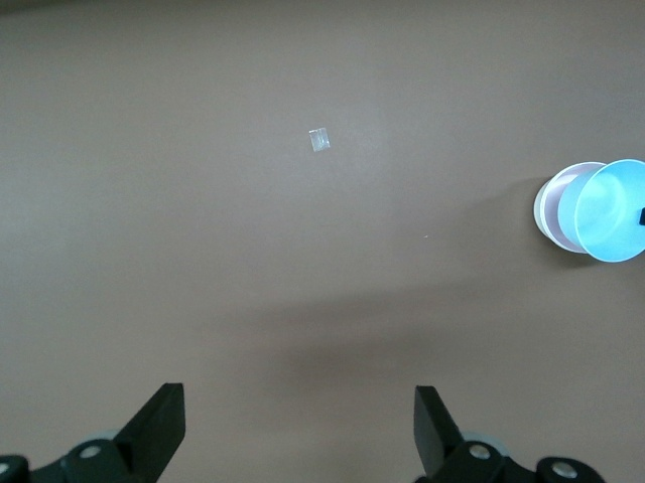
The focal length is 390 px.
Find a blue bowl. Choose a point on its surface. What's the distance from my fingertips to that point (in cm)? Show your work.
Where the fingertips would meet: at (301, 393), depth ≈ 16.4 cm
Blue bowl: at (601, 205), depth ≈ 47.7 cm
Forward = object depth − fingertip depth = 47.7 − 16.4 = 31.3 cm
Right of the fingertips ≈ 34.9 cm
Down from the fingertips ≈ -11.2 cm
Distance = √(forward² + right² + down²) = √(31.3² + 34.9² + (-11.2)²) = 48.2 cm
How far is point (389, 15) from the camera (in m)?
0.523
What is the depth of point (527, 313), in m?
0.549
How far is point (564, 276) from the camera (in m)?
0.542
